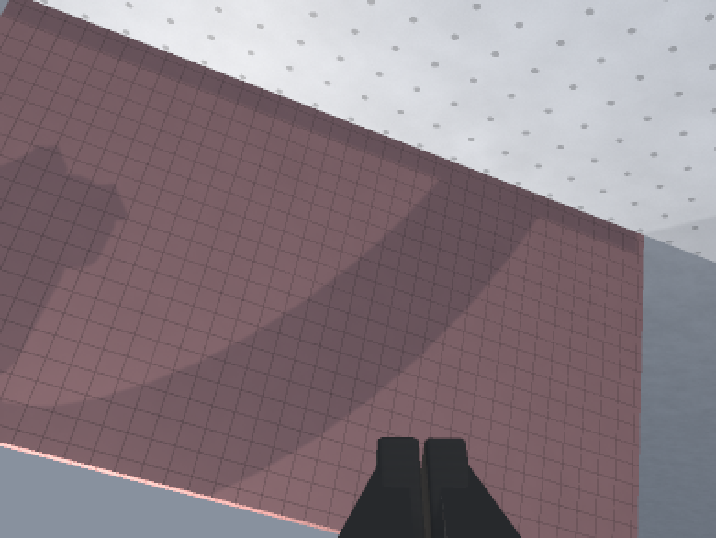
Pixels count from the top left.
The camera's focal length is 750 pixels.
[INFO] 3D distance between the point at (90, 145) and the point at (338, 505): 37.0 centimetres.
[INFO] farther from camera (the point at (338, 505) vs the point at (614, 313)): The point at (614, 313).
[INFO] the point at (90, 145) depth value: 64.1 centimetres.
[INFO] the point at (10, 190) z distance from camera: 60.3 centimetres.
